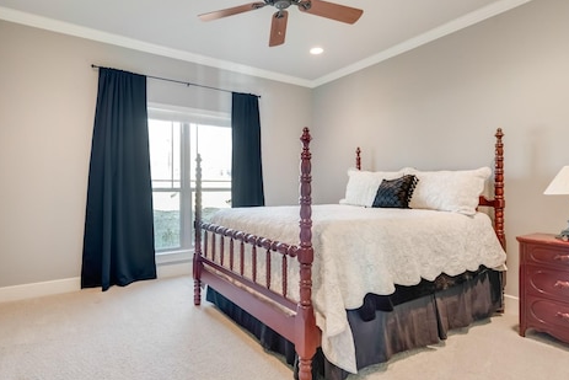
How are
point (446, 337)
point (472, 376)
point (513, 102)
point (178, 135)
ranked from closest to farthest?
point (472, 376) → point (446, 337) → point (513, 102) → point (178, 135)

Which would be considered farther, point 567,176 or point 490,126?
point 490,126

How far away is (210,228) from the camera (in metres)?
2.79

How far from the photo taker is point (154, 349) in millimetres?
2172

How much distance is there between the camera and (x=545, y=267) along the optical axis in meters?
2.43

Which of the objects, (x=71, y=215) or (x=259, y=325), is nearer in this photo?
(x=259, y=325)

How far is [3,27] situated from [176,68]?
1.64 metres

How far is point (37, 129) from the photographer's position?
3027 mm

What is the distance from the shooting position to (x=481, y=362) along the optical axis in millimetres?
2175

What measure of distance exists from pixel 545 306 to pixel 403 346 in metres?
1.05

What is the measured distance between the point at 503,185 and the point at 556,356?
1311 mm

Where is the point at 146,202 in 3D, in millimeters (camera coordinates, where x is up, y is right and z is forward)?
(-133, -1532, 3572)

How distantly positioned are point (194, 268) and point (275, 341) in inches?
45.4

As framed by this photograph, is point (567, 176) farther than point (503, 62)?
No

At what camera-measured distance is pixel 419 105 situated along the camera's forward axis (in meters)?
3.68

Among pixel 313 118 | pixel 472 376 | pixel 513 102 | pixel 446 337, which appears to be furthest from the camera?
pixel 313 118

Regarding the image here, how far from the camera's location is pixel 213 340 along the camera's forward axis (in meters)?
2.33

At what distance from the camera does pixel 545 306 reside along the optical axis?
244 cm

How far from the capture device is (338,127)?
466 centimetres

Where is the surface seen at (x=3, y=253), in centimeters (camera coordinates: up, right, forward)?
(-59, -259, 288)

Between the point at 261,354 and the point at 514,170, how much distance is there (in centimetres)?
258

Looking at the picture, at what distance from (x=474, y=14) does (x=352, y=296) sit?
9.46 ft

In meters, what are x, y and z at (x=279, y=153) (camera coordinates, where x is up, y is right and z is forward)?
(0.54, -0.09, 4.84)
